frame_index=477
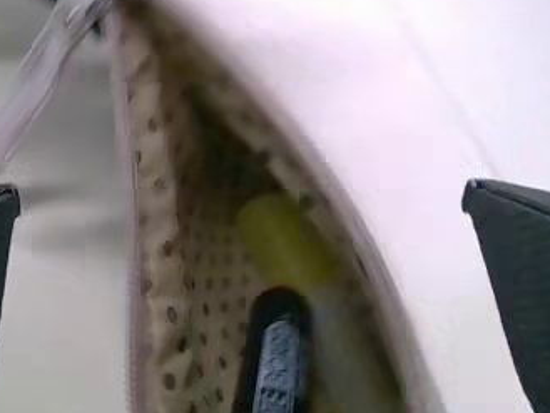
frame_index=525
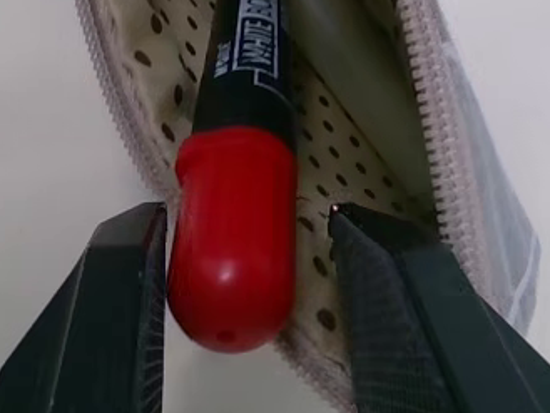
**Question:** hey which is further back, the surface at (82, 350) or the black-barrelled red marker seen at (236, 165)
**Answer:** the black-barrelled red marker seen at (236, 165)

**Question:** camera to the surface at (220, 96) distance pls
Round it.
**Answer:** 11 centimeters

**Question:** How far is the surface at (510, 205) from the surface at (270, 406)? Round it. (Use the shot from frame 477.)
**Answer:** 10 centimeters

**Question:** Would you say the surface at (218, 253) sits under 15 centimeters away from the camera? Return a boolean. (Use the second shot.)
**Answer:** true

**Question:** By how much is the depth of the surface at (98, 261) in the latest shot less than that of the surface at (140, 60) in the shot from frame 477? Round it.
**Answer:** 9 centimeters

